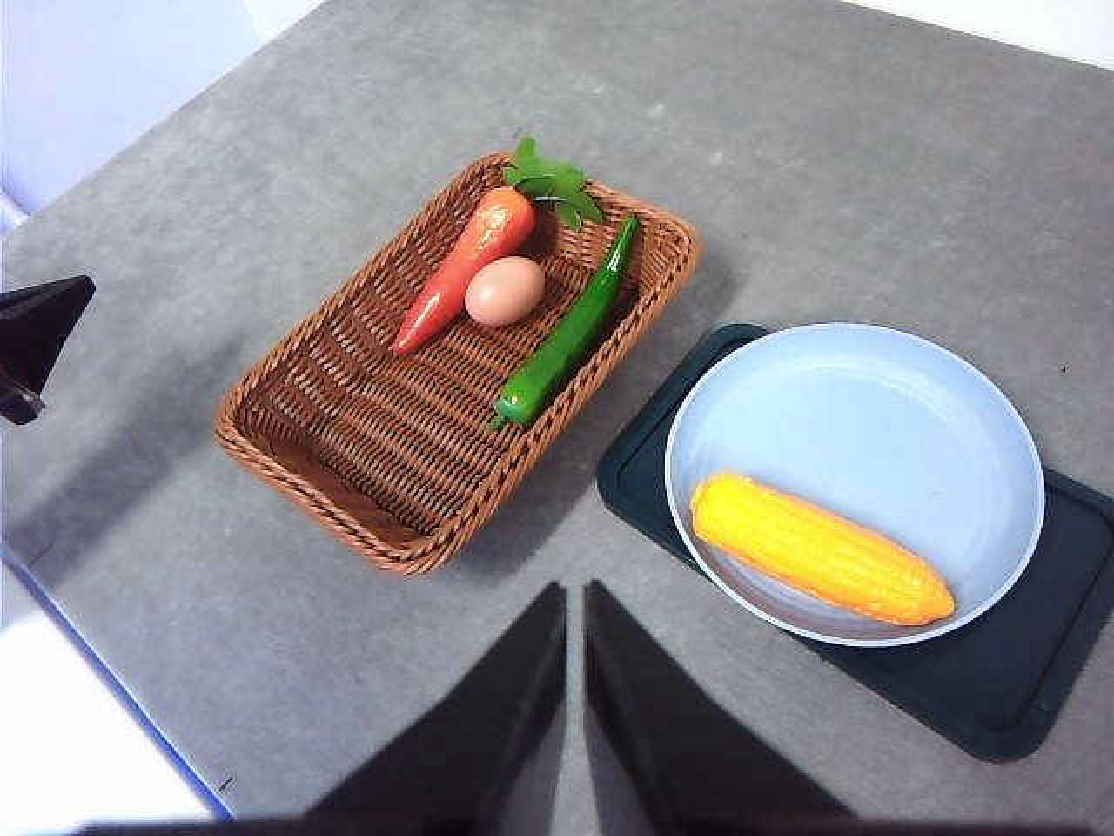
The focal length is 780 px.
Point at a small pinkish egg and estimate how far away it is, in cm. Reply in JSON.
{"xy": [503, 291], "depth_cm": 52.6}
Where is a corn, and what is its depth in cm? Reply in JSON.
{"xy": [822, 547], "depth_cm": 40.0}
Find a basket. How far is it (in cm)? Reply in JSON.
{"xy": [350, 471], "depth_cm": 51.5}
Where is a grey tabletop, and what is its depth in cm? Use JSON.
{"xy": [871, 155], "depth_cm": 60.4}
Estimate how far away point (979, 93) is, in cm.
62.3
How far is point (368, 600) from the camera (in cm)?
47.4
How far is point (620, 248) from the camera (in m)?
0.524
